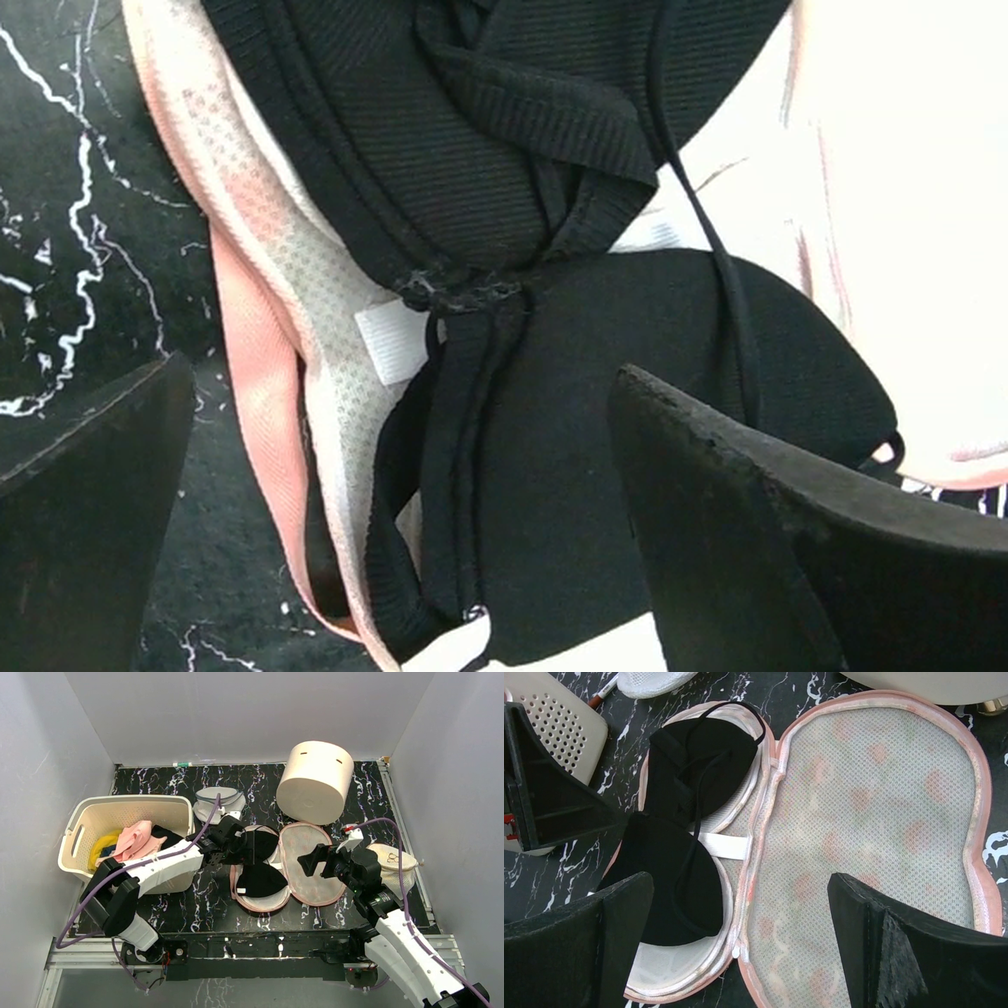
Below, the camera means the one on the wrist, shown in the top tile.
How far to go forward till I'm level with the bra seen at <464, 121>?
=> 6.0 cm from the fingertips.
Estimate the left/right move needed to align the gripper with the bra seen at <464, 121>.
=> About 1.5 cm to the right, I think.
